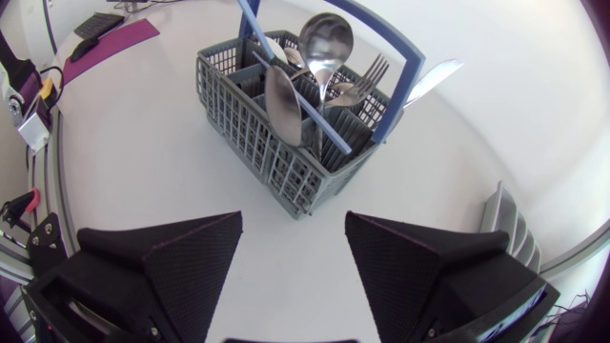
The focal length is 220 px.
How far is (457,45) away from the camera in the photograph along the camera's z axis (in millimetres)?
434

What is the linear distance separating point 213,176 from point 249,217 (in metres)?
0.072

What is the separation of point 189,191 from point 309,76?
7.82 inches

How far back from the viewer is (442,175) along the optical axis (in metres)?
0.357

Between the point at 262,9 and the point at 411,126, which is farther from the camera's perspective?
the point at 262,9

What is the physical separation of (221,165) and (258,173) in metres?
0.058

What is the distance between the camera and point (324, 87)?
0.182 m

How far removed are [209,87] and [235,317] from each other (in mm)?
262

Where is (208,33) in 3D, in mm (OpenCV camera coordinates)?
(-241, -348, 485)

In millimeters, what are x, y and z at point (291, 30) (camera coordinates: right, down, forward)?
(-15, -391, 570)

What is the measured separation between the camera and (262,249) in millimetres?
229

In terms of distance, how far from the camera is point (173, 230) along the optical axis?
61 mm

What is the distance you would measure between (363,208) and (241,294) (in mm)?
192

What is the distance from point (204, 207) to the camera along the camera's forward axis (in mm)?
241

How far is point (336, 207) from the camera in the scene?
0.278m

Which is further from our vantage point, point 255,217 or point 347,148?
point 255,217

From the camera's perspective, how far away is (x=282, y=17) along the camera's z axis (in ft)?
2.082

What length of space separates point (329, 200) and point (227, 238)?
208mm

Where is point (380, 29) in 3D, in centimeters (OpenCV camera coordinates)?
(6.3, -9.8, 13.0)

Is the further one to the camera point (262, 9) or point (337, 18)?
point (262, 9)

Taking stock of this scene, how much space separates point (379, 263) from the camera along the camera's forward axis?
0.240ft

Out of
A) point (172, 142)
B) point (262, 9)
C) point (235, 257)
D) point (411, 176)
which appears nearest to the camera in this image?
point (235, 257)

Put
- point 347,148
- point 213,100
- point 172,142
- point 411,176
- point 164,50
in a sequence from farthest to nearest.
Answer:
point 164,50 > point 411,176 > point 172,142 > point 213,100 > point 347,148
